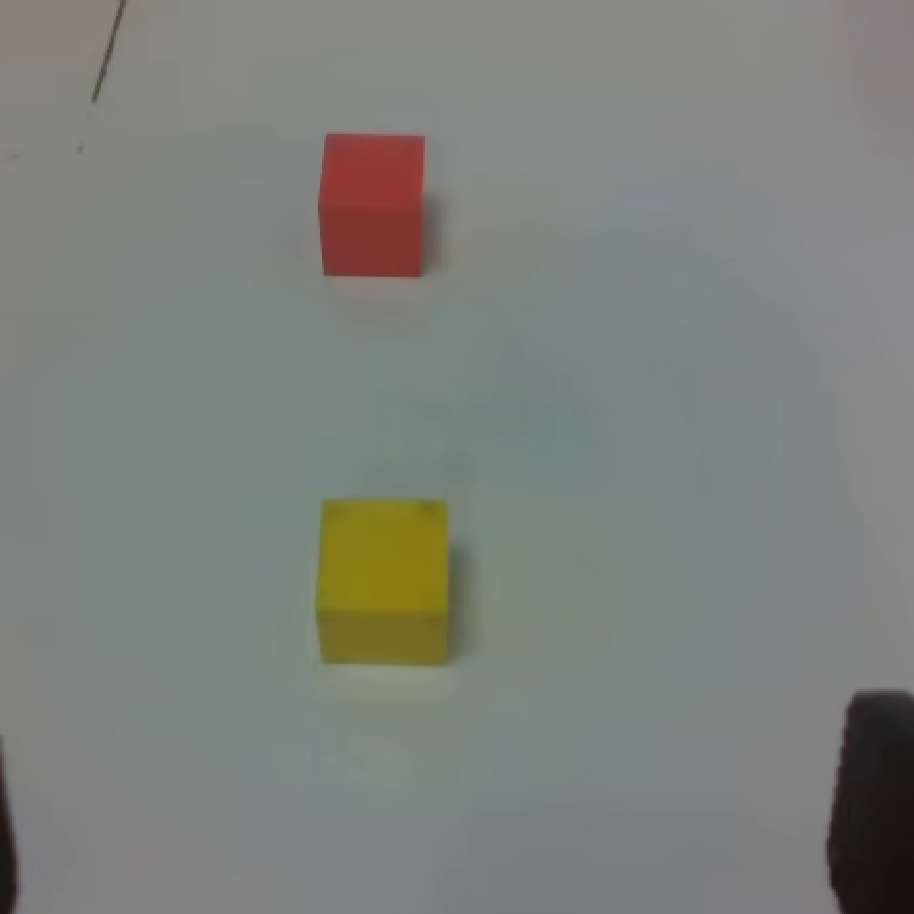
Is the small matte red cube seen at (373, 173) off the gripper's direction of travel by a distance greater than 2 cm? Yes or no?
no
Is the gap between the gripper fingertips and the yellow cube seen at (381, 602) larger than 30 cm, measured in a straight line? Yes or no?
no
